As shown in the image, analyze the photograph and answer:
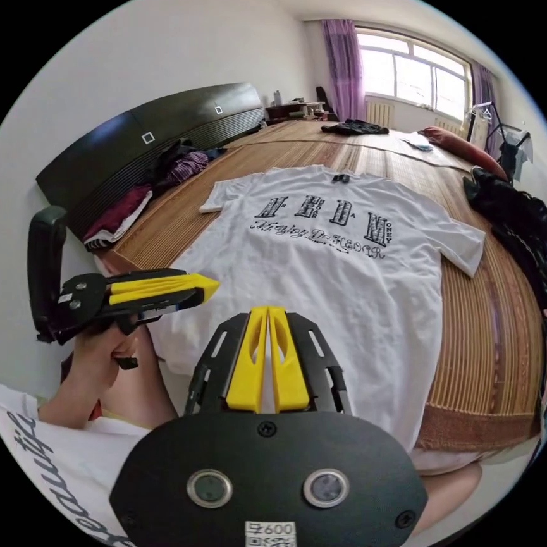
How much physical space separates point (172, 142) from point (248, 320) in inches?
53.38

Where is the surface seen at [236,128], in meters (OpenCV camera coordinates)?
(-0.319, -1.287, 1.269)

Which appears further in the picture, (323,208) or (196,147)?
(196,147)

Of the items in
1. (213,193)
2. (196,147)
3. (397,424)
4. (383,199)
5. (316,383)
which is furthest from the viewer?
(196,147)

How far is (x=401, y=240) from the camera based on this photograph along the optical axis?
0.981 ft

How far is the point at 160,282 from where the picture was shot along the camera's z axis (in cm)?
14.5

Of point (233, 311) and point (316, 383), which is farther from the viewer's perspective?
point (233, 311)

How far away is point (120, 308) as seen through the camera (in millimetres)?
117

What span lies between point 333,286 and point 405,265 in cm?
14.5

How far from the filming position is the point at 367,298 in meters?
0.24

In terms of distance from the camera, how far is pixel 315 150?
2.169 feet

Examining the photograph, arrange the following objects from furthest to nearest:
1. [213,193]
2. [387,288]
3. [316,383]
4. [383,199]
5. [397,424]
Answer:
[213,193] → [383,199] → [387,288] → [397,424] → [316,383]

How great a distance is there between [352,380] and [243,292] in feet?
0.67

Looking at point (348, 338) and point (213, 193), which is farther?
point (213, 193)

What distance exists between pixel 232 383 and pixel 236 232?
355 mm

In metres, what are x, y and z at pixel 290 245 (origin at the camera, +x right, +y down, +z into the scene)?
(0.032, -0.053, 0.327)

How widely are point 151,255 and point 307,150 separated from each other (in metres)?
0.73

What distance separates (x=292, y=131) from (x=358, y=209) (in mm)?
1048

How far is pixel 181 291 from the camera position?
0.484ft

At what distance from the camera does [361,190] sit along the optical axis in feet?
1.38

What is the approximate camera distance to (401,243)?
29.5 centimetres

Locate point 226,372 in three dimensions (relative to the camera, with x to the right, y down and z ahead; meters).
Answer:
(-0.020, 0.041, 0.065)

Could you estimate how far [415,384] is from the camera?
0.15 m
